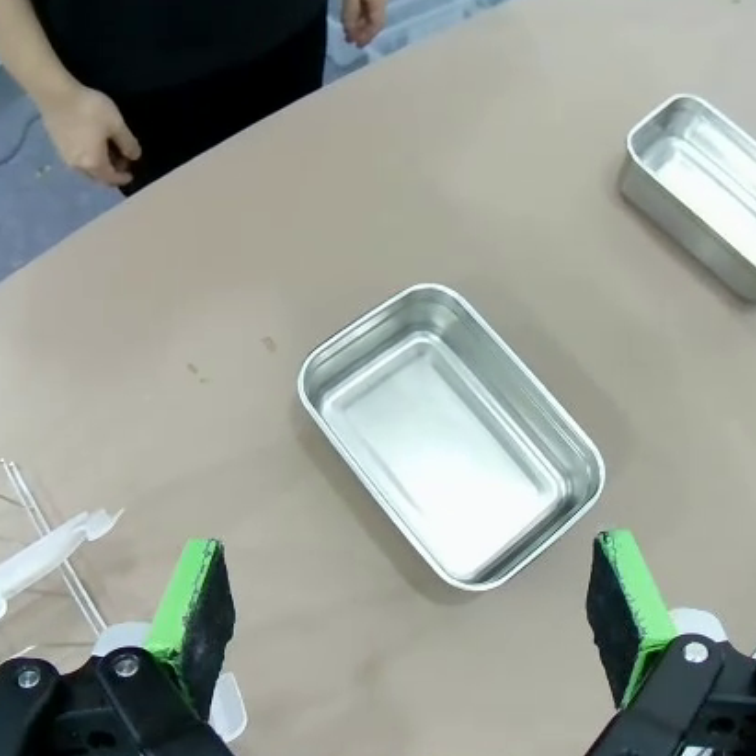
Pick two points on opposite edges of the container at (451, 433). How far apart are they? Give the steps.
True size: about 12.9 cm
Opposite edges: (374, 497), (526, 368)
Size in pixels = sqrt((526 - 374)^2 + (497 - 368)^2) = 199 px
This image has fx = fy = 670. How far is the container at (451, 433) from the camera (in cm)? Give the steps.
Depth = focal length * true size / size in pixels = 670 * 12.9 / 199 = 43.4 cm
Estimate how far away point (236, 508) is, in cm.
43.2
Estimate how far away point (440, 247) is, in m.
0.518
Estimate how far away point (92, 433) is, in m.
0.447
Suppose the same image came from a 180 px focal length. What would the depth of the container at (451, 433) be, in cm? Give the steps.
Depth = focal length * true size / size in pixels = 180 * 12.9 / 199 = 11.7 cm
